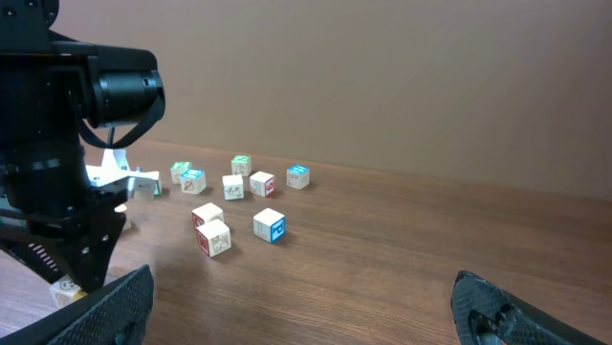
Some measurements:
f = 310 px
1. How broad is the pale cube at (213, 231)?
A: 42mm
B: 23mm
A
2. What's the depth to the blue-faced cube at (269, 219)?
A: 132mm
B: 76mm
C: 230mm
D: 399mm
D
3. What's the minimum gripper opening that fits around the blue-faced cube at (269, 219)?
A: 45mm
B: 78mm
A
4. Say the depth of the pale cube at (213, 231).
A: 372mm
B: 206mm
A
